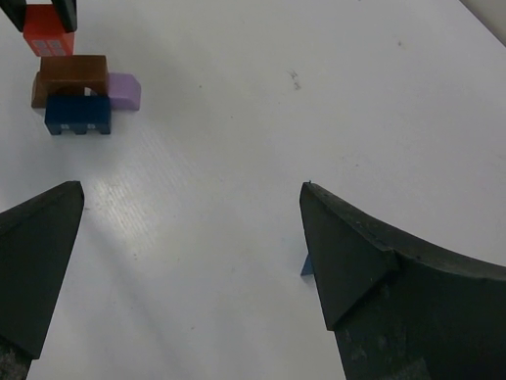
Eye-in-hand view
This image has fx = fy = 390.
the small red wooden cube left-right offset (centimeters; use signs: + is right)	-11.3
